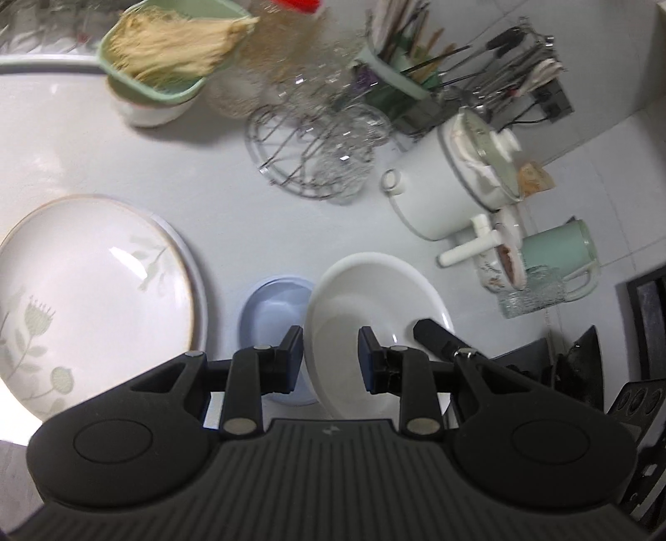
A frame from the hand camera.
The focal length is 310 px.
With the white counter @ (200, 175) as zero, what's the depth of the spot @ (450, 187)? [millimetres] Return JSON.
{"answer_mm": 101}

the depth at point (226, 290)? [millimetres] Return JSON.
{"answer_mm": 293}

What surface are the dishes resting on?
They are on a white countertop.

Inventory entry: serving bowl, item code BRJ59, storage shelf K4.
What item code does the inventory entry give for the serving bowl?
BRJ59

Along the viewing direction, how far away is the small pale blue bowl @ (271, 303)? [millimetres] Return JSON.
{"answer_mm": 316}

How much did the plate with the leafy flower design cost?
Can't tell from the photo.

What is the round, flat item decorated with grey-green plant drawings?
A plate.

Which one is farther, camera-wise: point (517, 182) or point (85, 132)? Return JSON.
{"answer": "point (517, 182)"}

